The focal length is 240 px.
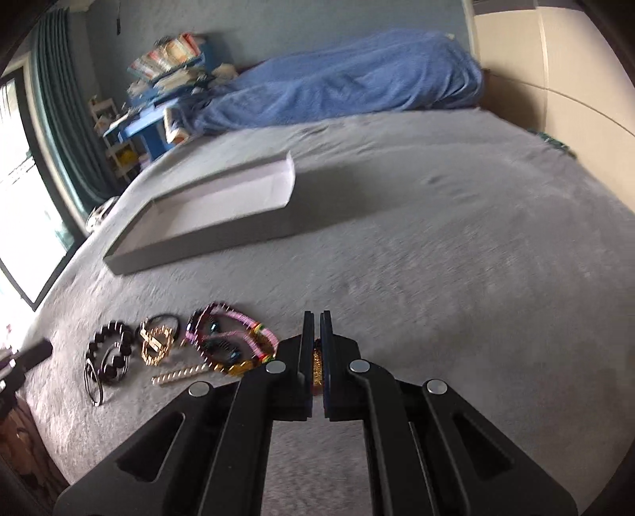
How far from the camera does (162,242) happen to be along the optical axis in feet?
0.81

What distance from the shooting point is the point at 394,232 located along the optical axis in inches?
9.23

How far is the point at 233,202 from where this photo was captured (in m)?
0.35

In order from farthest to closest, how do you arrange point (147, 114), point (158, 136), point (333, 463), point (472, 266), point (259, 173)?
point (158, 136), point (147, 114), point (259, 173), point (472, 266), point (333, 463)

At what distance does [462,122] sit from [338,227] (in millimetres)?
625

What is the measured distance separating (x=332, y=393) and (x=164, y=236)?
1.214 feet

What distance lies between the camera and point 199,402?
60mm

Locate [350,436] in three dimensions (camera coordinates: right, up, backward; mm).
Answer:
(20, -98, -111)

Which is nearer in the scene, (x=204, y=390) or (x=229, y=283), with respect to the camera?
(x=204, y=390)

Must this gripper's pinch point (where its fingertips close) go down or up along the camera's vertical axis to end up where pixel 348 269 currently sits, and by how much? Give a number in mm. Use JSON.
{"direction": "up", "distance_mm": 29}

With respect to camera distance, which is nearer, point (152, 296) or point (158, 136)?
point (152, 296)

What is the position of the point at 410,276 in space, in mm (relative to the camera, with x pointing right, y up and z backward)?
(79, -12, -190)

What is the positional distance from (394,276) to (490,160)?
1.123ft

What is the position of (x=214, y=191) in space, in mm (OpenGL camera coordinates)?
(-179, 125, -404)

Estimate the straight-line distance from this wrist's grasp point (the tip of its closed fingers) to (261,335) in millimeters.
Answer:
63

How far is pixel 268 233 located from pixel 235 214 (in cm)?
9.5

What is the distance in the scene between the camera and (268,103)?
0.85 meters

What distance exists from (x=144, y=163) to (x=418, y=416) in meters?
2.34

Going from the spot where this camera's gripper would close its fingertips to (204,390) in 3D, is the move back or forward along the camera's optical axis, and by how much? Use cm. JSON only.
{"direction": "back", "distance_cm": 6.5}

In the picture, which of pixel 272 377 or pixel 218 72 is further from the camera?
pixel 218 72

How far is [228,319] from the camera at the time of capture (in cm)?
19.2

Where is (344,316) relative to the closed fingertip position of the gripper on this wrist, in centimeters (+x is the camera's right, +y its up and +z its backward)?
(2.1, -0.4, -4.7)

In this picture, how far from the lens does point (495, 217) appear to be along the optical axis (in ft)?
0.72

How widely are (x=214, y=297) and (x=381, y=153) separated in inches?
14.57

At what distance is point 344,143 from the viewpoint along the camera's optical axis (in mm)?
480

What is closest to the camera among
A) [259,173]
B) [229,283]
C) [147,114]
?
[229,283]

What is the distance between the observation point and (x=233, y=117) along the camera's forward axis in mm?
879
